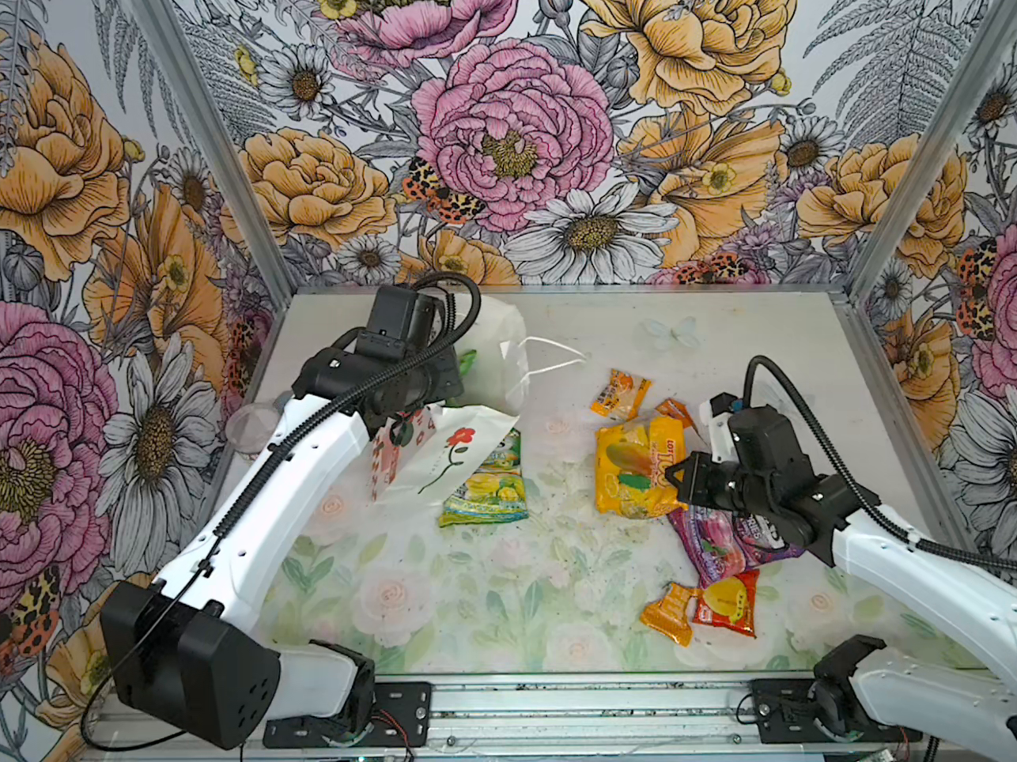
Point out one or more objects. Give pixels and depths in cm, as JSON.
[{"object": "red orange snack packet", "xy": [731, 601], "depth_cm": 83.0}, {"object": "right metal corner post", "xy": [930, 138], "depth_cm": 100.5}]
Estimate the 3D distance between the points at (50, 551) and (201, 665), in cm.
44.4
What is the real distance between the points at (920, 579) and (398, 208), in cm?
95.8
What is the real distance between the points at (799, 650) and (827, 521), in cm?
34.4
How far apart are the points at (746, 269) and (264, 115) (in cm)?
93.8
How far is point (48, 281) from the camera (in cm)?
66.9
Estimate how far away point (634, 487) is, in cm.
85.6
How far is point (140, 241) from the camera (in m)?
0.818
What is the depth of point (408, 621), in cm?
82.7
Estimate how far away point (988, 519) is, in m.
0.926
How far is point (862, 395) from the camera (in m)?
1.084
